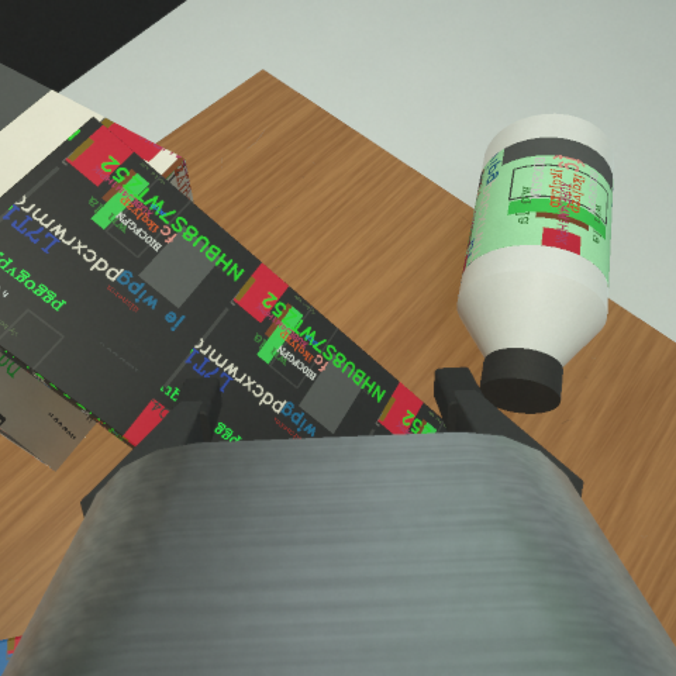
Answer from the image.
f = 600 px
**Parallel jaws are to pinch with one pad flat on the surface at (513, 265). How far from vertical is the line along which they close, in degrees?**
32

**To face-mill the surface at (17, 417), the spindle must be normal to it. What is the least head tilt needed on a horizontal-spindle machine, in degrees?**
0

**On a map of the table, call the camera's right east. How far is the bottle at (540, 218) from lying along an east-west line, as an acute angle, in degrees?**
76

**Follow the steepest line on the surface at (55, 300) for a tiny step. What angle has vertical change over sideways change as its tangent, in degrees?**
26

